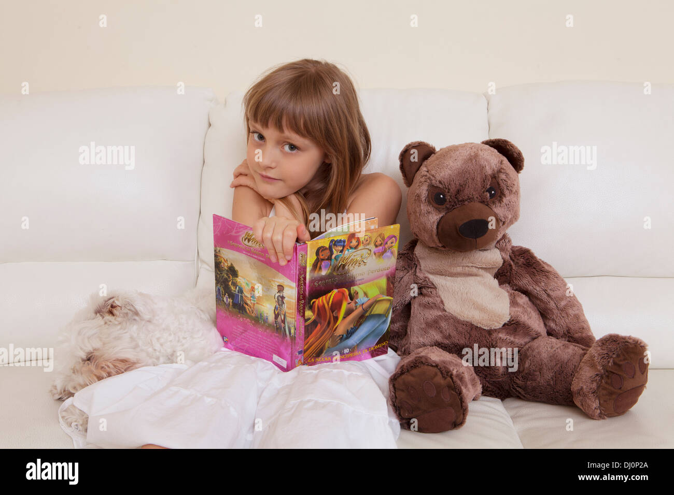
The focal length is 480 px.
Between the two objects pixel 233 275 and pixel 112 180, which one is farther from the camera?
pixel 112 180

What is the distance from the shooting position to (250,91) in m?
1.04

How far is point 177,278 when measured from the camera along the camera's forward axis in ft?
3.86

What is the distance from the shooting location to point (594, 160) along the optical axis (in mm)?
1092

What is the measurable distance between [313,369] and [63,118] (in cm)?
89

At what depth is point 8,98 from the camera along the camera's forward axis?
120cm

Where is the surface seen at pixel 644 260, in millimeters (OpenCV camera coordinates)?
(702, 30, 1107)

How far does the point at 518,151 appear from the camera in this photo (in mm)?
933

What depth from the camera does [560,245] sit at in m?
1.09

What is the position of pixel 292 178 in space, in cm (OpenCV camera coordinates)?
(-9, -14, 100)

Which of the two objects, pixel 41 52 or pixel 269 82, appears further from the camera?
pixel 41 52

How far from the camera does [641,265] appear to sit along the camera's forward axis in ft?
3.65

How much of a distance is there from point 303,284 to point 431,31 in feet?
3.17

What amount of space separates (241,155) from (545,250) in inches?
29.5

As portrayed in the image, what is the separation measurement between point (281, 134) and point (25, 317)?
2.33 feet

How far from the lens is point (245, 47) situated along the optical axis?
4.69 ft

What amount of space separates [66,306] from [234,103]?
627 millimetres

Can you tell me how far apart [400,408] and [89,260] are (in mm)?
842

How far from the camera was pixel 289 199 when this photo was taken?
1.07m

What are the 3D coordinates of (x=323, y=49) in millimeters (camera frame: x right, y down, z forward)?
(-40, -575, 1408)
